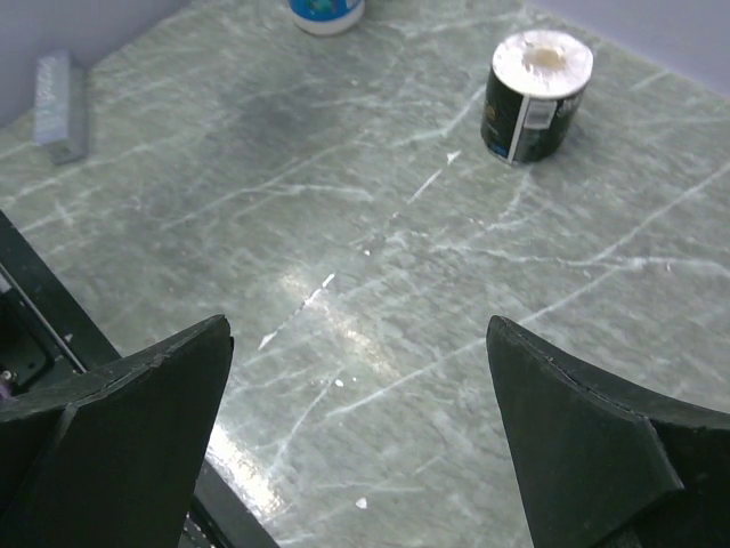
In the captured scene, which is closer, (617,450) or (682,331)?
(617,450)

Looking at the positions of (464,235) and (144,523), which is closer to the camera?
(144,523)

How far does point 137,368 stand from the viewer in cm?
9.7

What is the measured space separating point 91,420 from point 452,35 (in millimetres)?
671

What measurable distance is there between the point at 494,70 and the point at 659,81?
10.47 inches

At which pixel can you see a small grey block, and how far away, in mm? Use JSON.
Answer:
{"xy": [61, 109], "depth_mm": 564}

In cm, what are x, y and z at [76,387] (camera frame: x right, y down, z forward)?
(-5.8, 2.3, 8.7)

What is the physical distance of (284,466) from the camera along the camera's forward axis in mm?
406

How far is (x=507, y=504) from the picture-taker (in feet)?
1.25

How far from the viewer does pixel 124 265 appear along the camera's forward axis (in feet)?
1.66

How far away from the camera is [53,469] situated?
6.8cm

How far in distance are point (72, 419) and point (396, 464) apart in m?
0.37

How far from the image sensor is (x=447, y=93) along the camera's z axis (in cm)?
58.0

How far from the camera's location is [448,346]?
441 mm

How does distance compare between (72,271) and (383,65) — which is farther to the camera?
(383,65)

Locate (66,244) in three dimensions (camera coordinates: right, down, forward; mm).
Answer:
(-361, -31, 522)

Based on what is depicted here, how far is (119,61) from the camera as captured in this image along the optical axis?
0.65 m

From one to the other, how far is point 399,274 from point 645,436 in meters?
0.41
